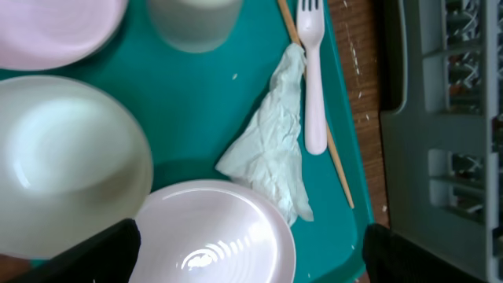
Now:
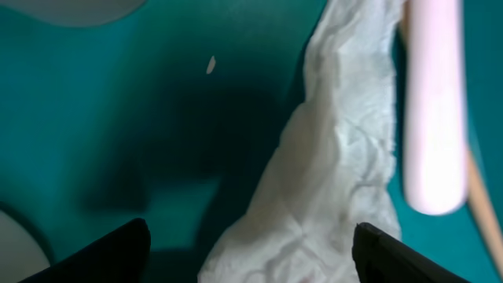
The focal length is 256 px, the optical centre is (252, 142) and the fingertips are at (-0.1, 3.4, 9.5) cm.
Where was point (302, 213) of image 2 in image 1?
[264, 141]
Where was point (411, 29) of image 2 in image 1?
[306, 76]
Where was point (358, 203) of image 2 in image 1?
[286, 141]
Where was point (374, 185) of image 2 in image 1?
[292, 135]
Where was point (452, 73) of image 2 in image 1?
[319, 94]
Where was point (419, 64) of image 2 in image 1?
[309, 89]
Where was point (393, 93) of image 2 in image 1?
[300, 98]
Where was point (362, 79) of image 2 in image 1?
[289, 91]
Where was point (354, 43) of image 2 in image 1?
[287, 77]
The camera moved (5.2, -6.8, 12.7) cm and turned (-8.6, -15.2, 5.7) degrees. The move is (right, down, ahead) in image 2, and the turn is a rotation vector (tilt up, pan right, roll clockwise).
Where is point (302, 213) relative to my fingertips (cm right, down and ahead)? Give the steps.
Same point in image 1: (264, 141)
Lens distortion: small
With the camera's turn undone = (264, 141) rotated by (8.6, 15.2, -5.7) degrees = (333, 96)
Disparity in y = 96 - 213 = -117 px
Pixels from centre = 96 - 142 = -46 px
Depth = (focal length * move down - pixels from centre * move ahead) / disparity = (256 * (-6.8) - (-46) * 12.7) / (-117) = (-1740.8 - (-584.2)) / (-117) = -1156.6 / (-117) = 9.9 cm
Right of the camera = (x - centre x) * depth / focal length = (302 - 252) * 9.9 / 256 = 1.9 cm
Down from the camera = (y - centre y) * depth / focal length = (213 - 142) * 9.9 / 256 = 2.7 cm
From the fingertips = (right, down, depth) - fingertips = (1.9, 2.7, 9.9) - (-0.1, 3.4, 9.5) = (2.0, -0.7, 0.4) cm
Between the fingers? maybe
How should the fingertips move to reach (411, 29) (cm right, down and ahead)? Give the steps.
Same point in image 1: (306, 76)
Lens distortion: small
With the camera's turn undone = (306, 76) rotated by (8.6, 15.2, -5.7) degrees = (378, 14)
Disparity in x = 378 - 411 = -33 px
Pixels from centre = 378 - 252 = 126 px
Depth = (focal length * move right - pixels from centre * move ahead) / disparity = (256 * 5.2 - 126 * 12.7) / (-33) = (1331.2 - 1600.2) / (-33) = -269 / (-33) = 8.2 cm
Right of the camera = (x - centre x) * depth / focal length = (411 - 252) * 8.2 / 256 = 5.1 cm
Down from the camera = (y - centre y) * depth / focal length = (29 - 142) * 8.2 / 256 = -3.6 cm
From the fingertips = (right, down, depth) - fingertips = (5.1, -3.6, 8.2) - (-0.1, 3.4, 9.5) = (5.2, -7.0, -1.3) cm
Between the fingers? no
